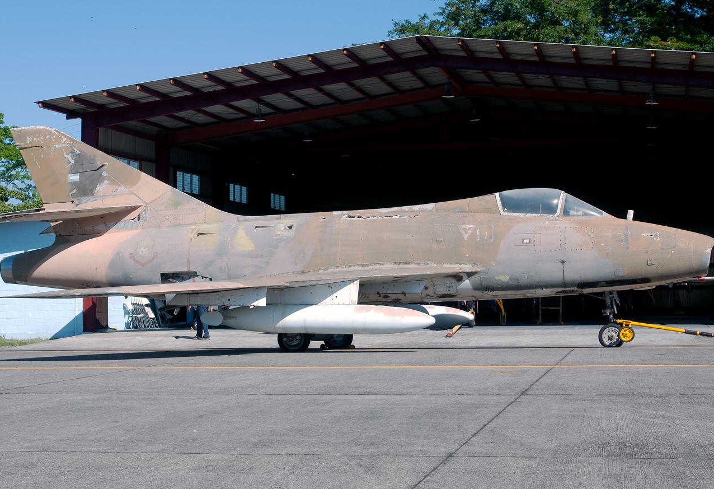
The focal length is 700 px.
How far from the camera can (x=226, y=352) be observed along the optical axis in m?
16.8

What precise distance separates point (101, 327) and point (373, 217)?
1681 centimetres

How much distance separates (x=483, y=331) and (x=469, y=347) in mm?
5573

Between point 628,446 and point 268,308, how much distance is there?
32.4 feet

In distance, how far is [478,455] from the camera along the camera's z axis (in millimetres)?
5071

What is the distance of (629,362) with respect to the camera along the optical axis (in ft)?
37.0

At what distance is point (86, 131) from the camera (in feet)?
90.7

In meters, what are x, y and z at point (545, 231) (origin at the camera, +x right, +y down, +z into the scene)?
(3.76, -0.26, 14.17)

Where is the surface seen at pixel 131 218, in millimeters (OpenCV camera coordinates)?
(-5511, -629, 17040)

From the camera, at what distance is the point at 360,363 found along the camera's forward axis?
12417mm

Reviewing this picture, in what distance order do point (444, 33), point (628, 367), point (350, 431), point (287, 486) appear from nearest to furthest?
point (287, 486) → point (350, 431) → point (628, 367) → point (444, 33)

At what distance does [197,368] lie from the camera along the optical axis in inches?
478

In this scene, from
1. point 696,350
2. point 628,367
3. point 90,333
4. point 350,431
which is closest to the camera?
point 350,431

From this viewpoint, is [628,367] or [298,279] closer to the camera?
[628,367]

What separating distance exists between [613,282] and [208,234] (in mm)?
8751

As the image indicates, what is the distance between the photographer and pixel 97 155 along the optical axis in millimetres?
17350

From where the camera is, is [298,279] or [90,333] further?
[90,333]

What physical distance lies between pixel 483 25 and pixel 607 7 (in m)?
9.69

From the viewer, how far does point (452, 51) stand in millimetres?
24066

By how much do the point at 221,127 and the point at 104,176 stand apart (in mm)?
14189

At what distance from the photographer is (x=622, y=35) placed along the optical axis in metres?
46.0

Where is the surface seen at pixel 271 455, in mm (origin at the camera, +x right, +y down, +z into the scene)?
(-635, 1567, 5245)
